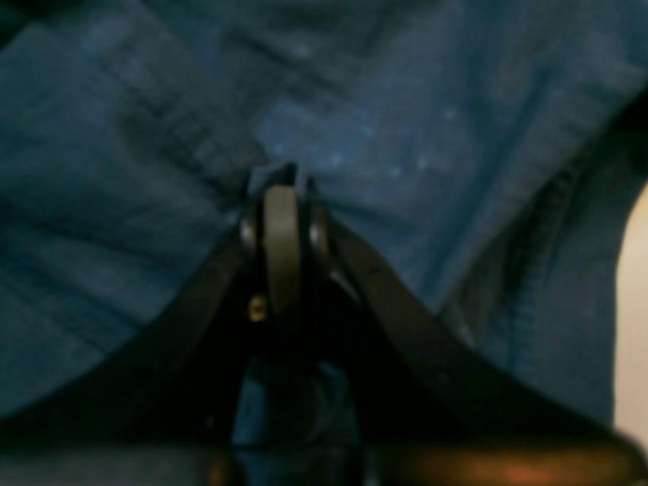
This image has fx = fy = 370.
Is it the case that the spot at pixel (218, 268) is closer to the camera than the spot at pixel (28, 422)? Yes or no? No
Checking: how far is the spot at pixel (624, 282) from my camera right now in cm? 12.0
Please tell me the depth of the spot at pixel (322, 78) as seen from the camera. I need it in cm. 11.5
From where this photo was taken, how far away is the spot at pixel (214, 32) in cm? 10.7
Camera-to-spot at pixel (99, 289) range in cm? 10.6
